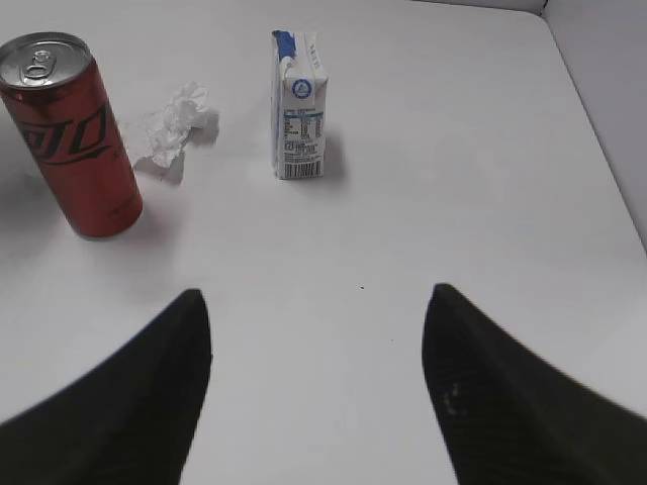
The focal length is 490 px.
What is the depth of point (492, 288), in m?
0.378
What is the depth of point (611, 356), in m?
0.350
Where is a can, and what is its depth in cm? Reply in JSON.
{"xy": [53, 91], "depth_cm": 27.4}
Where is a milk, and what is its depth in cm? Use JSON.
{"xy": [299, 80], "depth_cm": 35.2}
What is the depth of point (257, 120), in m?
0.474
